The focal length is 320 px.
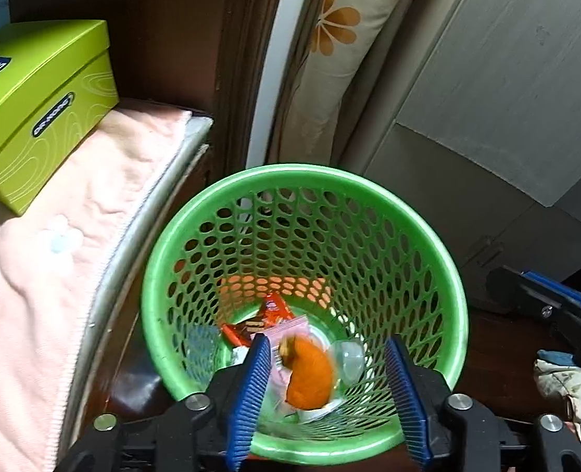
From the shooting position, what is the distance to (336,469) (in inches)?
22.97

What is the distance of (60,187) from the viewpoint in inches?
7.91

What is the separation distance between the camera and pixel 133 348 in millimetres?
237

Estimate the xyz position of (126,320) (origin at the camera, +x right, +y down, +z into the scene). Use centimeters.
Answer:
(-12.6, 6.1, 21.4)

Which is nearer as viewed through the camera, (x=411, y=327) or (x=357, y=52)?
(x=411, y=327)

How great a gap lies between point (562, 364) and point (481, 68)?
57.2 centimetres

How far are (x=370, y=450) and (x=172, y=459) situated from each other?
0.17 metres

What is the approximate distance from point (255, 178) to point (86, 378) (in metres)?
0.22

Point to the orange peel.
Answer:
[309, 371]

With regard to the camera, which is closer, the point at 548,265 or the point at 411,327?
the point at 411,327

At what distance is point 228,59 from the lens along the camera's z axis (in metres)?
0.24

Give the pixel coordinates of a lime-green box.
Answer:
(24, 106)

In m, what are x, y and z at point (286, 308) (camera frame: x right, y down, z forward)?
(-0.007, 0.102, 0.442)

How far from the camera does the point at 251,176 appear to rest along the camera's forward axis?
0.30 metres

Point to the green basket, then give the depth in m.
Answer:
[201,231], 0.291 m

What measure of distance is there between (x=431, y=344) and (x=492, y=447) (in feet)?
0.76

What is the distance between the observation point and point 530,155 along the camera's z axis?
1.365 ft

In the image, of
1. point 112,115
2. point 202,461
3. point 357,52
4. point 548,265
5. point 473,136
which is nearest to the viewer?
point 202,461

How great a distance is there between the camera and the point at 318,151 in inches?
29.41

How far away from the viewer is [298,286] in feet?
1.49
